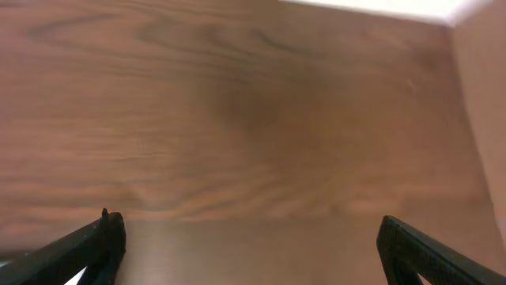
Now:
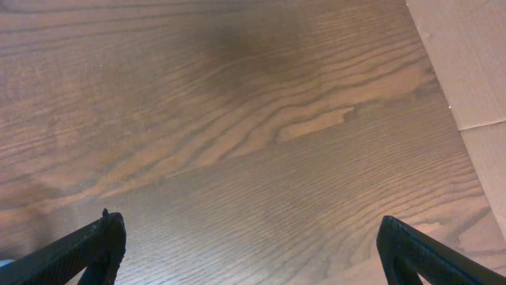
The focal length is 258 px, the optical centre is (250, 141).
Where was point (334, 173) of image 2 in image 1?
hidden
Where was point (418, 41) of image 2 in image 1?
[477, 153]
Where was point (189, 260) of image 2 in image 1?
out of view
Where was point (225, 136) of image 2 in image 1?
[300, 194]
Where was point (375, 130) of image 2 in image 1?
[429, 224]
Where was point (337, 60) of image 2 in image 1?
[406, 152]
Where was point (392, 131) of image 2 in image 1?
[444, 229]
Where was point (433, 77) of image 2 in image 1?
[487, 189]
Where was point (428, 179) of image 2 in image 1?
out of view
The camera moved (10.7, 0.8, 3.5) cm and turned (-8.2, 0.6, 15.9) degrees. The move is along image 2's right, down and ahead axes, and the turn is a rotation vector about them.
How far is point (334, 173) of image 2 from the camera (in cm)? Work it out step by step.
In image 1: hidden, so can't triangulate
Depth by eye: about 34.2 cm
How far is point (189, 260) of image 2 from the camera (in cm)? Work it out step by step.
In image 1: out of view, so can't triangulate
Depth by eye: about 29.8 cm
